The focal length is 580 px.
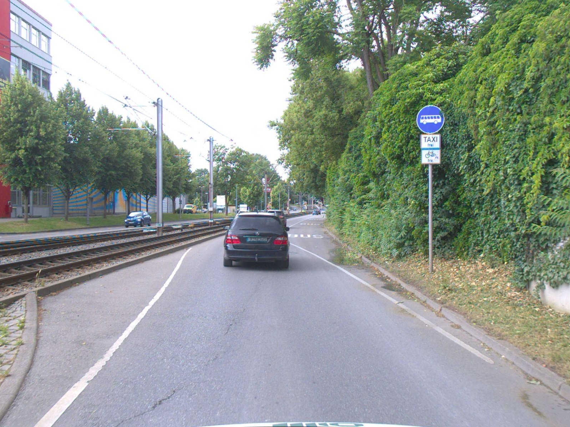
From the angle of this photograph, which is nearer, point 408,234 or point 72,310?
point 72,310

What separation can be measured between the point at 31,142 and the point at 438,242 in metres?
41.6

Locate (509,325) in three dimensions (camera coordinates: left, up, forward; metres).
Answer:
(-2.81, -1.34, 7.22)

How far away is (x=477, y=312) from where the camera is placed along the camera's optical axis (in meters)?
8.18

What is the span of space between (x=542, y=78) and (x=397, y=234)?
818cm

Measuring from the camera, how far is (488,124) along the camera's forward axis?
10.3 metres

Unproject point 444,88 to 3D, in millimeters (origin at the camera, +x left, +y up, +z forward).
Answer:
(-3597, 2680, 12906)

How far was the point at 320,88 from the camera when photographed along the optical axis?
35.2 metres

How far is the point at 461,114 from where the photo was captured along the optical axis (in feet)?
38.6

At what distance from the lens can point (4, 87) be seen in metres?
58.2

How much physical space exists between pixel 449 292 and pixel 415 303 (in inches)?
23.8

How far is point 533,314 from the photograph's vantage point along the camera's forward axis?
7857 mm

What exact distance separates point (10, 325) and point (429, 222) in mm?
10782

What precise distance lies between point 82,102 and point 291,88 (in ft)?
101

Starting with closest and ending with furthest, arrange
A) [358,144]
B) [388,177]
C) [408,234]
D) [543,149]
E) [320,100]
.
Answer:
[543,149] < [408,234] < [388,177] < [358,144] < [320,100]

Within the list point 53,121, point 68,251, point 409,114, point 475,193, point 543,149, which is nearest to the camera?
point 543,149

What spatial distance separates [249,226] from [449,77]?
6.04 metres

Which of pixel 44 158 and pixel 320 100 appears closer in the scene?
pixel 320 100

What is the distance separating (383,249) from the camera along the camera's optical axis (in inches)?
682

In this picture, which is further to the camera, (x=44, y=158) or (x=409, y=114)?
(x=44, y=158)

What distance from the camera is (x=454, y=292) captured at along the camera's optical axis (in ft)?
32.0

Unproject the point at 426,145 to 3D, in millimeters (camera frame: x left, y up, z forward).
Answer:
(-3148, 1452, 12720)

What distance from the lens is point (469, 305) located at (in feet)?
28.5
